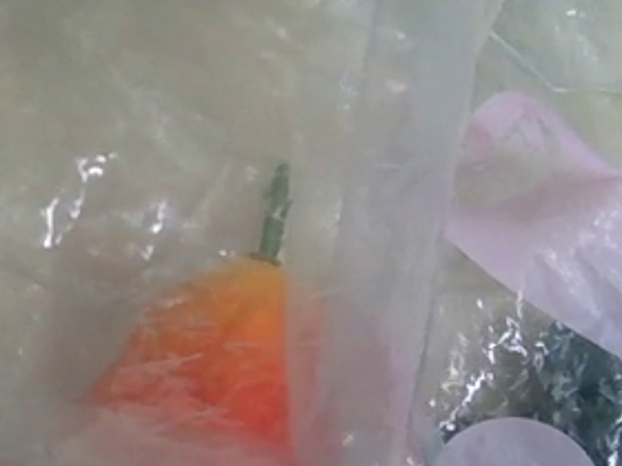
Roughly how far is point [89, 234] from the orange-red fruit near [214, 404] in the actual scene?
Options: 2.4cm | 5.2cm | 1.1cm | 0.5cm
5.2cm
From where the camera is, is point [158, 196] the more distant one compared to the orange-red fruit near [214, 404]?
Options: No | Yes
Yes
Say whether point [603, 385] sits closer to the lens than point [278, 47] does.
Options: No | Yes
Yes
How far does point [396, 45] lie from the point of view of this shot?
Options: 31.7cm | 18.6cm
18.6cm
